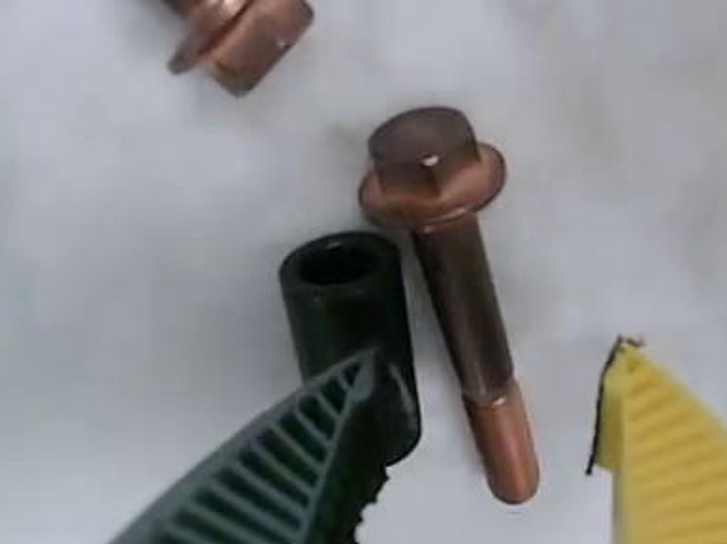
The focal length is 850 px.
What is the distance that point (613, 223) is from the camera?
0.132 m

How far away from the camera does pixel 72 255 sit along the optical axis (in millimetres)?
139

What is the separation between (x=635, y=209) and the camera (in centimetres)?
13.0

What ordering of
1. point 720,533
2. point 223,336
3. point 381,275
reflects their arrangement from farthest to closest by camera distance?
point 223,336 > point 381,275 > point 720,533

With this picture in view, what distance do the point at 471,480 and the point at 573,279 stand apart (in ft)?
0.158

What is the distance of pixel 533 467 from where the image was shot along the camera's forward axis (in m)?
0.152

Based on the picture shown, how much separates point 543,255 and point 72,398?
0.279ft

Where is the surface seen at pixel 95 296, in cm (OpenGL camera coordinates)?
(-4.3, -0.4, -14.3)

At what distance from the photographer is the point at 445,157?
0.111 metres

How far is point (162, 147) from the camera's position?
5.07 inches

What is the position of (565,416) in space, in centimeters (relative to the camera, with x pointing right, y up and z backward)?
(3.7, -2.7, -15.4)

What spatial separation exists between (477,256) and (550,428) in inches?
1.93

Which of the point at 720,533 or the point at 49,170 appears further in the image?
the point at 49,170

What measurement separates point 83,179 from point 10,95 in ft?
0.050

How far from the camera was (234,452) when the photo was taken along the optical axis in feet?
0.343

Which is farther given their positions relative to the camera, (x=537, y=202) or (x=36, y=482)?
(x=36, y=482)

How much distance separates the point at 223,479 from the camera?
0.332ft

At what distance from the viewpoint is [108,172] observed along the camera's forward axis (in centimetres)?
13.1

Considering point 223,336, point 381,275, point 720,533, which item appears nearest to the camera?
point 720,533

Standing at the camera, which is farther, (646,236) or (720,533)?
(646,236)

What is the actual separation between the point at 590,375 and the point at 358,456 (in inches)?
2.15

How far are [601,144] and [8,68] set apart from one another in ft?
0.280

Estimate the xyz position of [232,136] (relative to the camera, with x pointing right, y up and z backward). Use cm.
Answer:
(-1.9, 2.0, -12.7)
